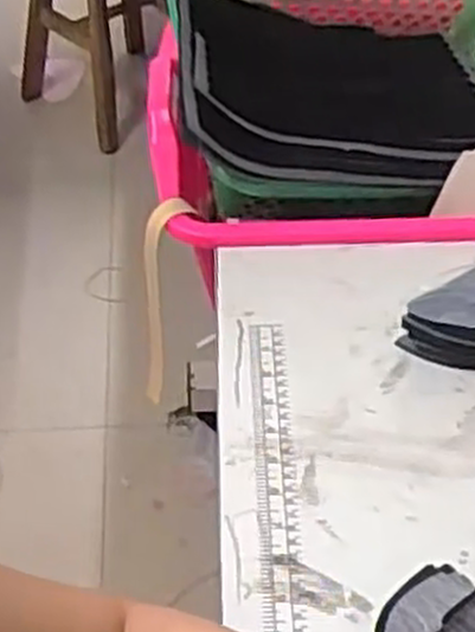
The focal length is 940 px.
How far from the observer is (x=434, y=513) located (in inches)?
23.45

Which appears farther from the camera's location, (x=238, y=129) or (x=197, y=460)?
(x=197, y=460)

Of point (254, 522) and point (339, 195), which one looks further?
point (339, 195)

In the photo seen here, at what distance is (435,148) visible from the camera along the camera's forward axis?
0.82m

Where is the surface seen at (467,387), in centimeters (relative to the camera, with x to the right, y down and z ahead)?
(16.3, 5.1, 66.6)

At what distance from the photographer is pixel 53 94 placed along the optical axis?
7.725ft

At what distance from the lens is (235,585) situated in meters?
0.56

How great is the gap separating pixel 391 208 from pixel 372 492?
0.907 ft

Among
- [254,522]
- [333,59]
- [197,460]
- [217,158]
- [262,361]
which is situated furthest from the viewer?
[197,460]

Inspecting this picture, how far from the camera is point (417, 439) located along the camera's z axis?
63.3 cm

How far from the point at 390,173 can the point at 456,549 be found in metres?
0.35

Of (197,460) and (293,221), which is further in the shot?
(197,460)

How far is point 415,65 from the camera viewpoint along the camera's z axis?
90.9 centimetres

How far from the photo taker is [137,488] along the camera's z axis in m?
1.55

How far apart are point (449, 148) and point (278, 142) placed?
14.8cm

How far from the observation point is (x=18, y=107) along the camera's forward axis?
7.836 ft

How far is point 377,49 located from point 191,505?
0.84 metres

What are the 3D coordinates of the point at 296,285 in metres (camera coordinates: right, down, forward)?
(0.047, -0.023, 0.749)

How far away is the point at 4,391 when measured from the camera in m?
1.69

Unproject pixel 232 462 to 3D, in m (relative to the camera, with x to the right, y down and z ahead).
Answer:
(-0.003, 0.097, 0.621)

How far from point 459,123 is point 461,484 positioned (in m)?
0.36

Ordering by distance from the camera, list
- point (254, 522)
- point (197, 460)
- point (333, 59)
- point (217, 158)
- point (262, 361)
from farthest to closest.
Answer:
1. point (197, 460)
2. point (333, 59)
3. point (217, 158)
4. point (262, 361)
5. point (254, 522)

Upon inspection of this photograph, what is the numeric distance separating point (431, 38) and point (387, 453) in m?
0.50
